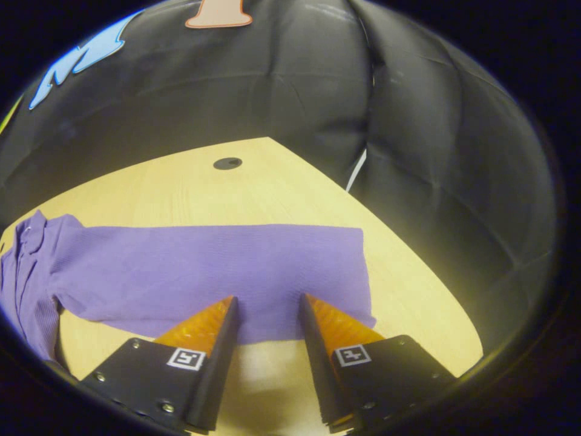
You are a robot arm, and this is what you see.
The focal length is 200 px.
[request] Tell me the distance from the camera to the point at (287,327). Use centimetres. Round it.
[reply] 12 cm
[request] The point at (296,351) vs the counter at (181,188): is the first one nearer the camera? Write 1 for yes and 0 for no.
[reply] 1
[request] Give the depth of the point at (164,184) relative to the camera. Use centimetres. Round it.
[reply] 26 cm
